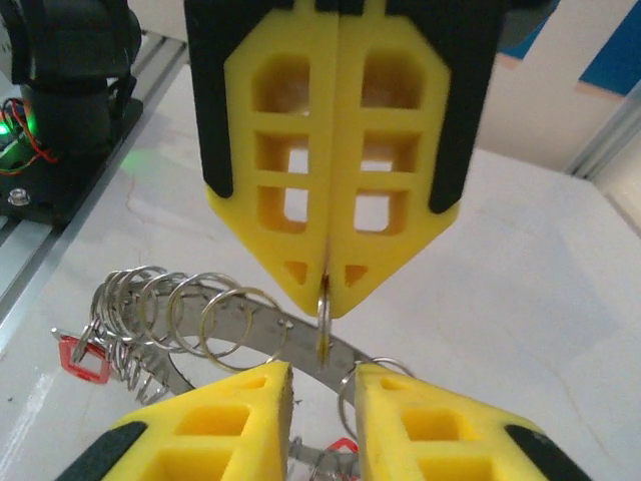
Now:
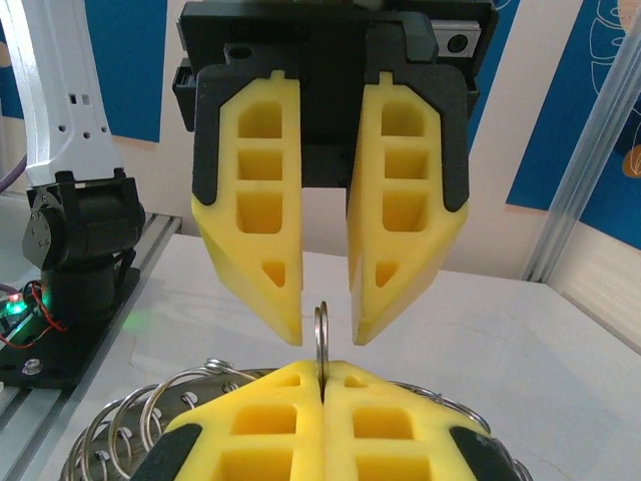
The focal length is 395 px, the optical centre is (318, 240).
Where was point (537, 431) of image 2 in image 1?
[540, 333]
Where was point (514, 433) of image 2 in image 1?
[516, 332]
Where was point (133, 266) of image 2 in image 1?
[135, 96]
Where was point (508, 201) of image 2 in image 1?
[582, 78]
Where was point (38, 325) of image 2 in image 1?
[25, 151]
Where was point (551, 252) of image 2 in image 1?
[609, 146]
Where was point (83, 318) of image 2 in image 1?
[76, 150]
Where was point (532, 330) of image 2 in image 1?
[562, 230]
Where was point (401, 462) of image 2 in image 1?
on the gripper
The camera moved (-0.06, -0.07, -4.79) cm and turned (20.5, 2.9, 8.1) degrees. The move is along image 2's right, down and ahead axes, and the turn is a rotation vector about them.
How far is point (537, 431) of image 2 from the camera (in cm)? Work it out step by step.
In image 1: (540, 333)
Lens distortion: small
Corrected for the turn = (540, 333) rotated by (-20.5, -2.9, -8.1) degrees = (568, 460)
Shift in x = 568 - 537 = 31 px
Pixels from centre = 568 - 318 = 250 px
Depth = (focal length * move right - pixels from centre * move ahead) / shift = (395 * (-0.06) - 250 * (-4.79)) / 31 = (-23.7 - (-1197.5)) / 31 = 1173.8 / 31 = 37.9 cm
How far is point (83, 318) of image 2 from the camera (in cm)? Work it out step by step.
In image 1: (76, 150)
Lens distortion: small
Corrected for the turn = (76, 150) rotated by (-20.5, -2.9, -8.1) degrees = (47, 330)
Shift in x = 47 - 83 = -36 px
Pixels from centre = 47 - 318 = -271 px
Depth = (focal length * move right - pixels from centre * move ahead) / shift = (395 * (-0.06) - (-271) * (-4.79)) / (-36) = (-23.7 - 1298.09) / (-36) = -1321.79 / (-36) = 36.7 cm
